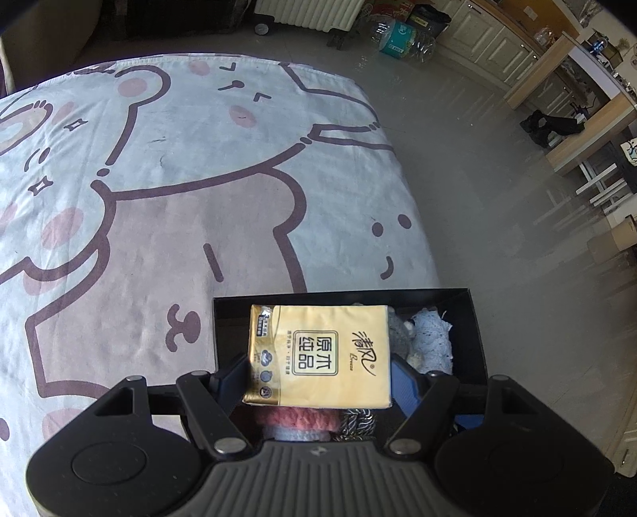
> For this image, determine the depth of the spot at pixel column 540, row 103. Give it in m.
The depth is 1.491 metres.
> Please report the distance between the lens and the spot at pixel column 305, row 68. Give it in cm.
37.4 centimetres from the camera.
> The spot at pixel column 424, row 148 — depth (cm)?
It's about 70.8 centimetres away.
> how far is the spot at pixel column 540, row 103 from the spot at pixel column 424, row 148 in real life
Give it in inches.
Just about 78.1 inches.
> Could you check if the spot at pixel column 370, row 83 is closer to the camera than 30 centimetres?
Nope
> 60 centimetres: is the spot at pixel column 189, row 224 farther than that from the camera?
Nope
